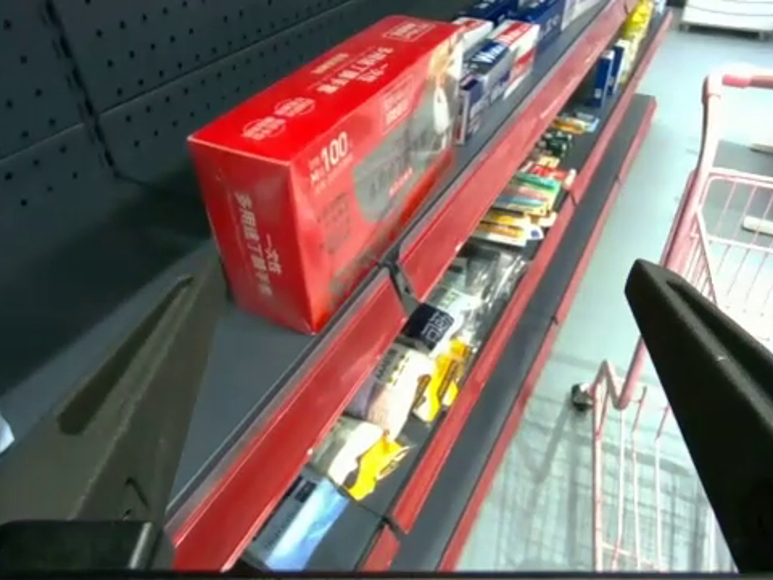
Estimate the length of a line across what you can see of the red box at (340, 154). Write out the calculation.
Real span ≈ 12.4 cm
Edges: (293, 74), (392, 240)
Span in pixels = √((392 − 293)² + (240 − 74)²) = 193 px
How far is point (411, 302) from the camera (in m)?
0.389
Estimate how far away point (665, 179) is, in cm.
199.9
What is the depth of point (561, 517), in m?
1.153
